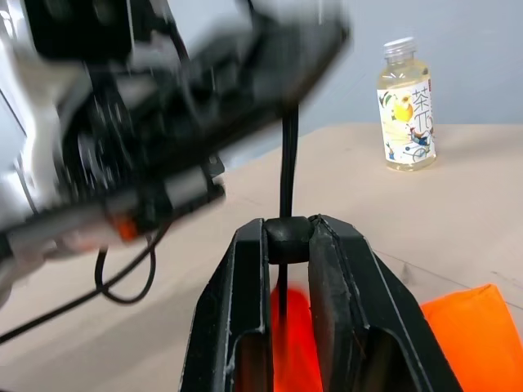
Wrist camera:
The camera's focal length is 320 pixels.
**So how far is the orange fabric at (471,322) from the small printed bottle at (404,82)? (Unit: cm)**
32.4 centimetres or so.

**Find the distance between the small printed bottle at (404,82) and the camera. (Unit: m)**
The depth is 0.412 metres.

